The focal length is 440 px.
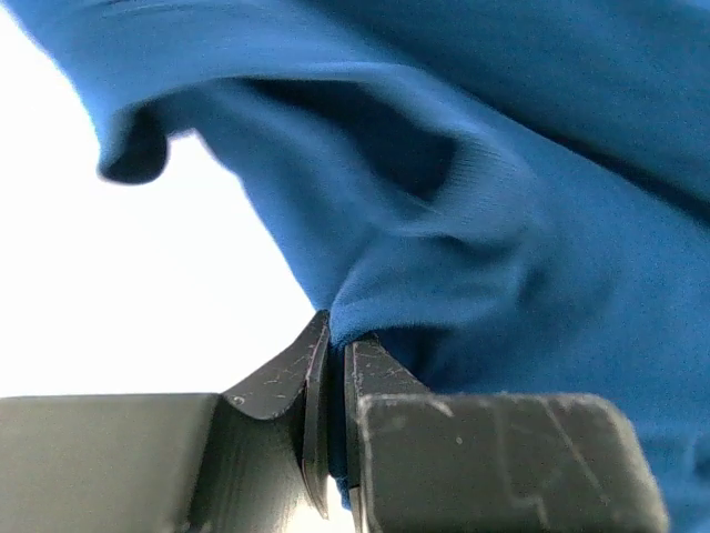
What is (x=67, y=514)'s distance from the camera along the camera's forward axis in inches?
1.13

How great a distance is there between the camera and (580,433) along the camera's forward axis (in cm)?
3.2

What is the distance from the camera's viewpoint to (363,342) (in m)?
0.110

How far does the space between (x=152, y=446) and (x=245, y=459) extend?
0.71 inches

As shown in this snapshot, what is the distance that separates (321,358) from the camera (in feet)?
0.332

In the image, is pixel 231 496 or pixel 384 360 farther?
pixel 384 360

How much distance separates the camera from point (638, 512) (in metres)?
0.028

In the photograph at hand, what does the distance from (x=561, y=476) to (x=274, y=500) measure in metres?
0.044

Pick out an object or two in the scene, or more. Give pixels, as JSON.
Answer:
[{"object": "t-shirt", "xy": [466, 255]}]

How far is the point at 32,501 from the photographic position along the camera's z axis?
0.029m

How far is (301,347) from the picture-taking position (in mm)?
107

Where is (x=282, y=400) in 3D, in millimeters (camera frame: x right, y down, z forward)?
(-13, 22, 74)

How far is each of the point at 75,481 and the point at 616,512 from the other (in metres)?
0.037

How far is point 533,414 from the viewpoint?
3.3 centimetres

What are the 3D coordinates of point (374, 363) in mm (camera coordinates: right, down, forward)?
(4, 20, 95)

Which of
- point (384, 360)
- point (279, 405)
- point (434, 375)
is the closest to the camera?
point (279, 405)
